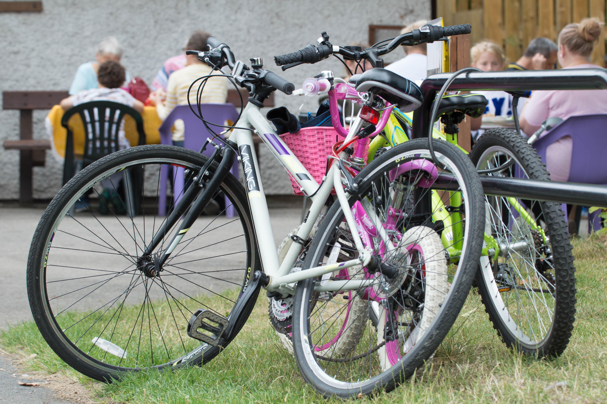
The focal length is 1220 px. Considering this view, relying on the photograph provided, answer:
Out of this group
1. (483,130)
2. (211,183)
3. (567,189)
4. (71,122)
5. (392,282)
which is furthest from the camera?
(71,122)

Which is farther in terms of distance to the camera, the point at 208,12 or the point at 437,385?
the point at 208,12

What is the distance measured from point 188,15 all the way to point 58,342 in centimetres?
1240

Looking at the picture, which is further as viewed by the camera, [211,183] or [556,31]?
[556,31]

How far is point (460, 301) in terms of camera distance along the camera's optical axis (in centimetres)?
312

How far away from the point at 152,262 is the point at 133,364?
0.41 metres

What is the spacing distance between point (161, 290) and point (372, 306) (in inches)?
131

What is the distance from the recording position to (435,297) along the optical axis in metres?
3.32

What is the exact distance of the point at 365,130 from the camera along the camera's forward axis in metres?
4.14

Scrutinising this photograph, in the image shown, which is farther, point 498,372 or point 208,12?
point 208,12

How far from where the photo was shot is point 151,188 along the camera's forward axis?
16234 mm

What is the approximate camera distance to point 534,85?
334cm

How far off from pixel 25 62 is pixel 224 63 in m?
12.0

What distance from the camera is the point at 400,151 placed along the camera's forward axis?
3725mm

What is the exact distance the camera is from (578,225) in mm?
9656

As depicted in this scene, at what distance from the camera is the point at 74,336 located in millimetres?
5141

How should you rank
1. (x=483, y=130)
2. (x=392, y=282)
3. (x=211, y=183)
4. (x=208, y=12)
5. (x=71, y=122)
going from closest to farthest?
(x=392, y=282), (x=211, y=183), (x=483, y=130), (x=71, y=122), (x=208, y=12)

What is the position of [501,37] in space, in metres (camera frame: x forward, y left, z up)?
(14.71, -2.38, 1.98)

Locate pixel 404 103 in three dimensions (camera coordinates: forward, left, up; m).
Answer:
(3.88, -0.32, 0.31)

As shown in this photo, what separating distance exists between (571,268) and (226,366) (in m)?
1.64

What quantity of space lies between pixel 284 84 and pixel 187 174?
67cm

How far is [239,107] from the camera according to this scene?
14.3 m

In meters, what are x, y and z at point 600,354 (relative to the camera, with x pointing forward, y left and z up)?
(3.97, -0.96, -0.49)
